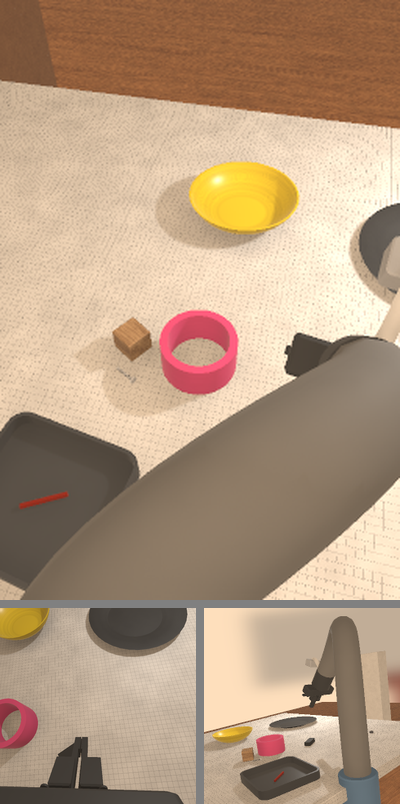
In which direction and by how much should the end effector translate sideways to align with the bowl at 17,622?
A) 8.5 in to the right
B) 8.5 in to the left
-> B)
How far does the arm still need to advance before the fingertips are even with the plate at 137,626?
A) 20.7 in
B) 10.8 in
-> B)
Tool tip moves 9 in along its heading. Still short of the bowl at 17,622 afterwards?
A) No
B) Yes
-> B)
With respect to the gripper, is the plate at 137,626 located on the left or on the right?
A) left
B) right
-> B)
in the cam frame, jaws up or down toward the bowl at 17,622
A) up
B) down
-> A)
